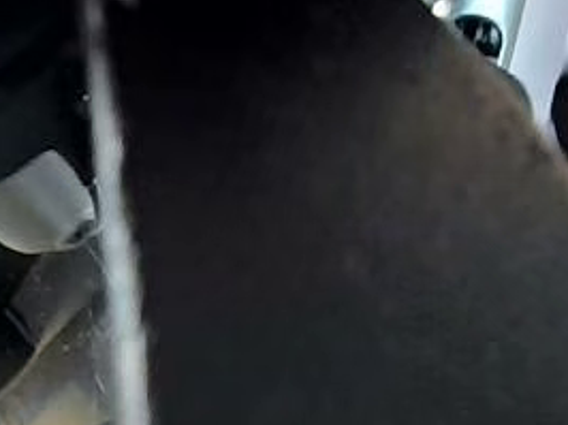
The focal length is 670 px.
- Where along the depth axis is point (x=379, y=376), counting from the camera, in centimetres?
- 5.0 cm
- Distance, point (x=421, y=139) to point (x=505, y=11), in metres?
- 0.078 m
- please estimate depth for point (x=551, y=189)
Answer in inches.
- 2.5 in
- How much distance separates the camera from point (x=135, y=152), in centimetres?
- 5.3 cm
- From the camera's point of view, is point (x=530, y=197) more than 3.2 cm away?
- yes
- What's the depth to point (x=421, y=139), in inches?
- 2.4 in
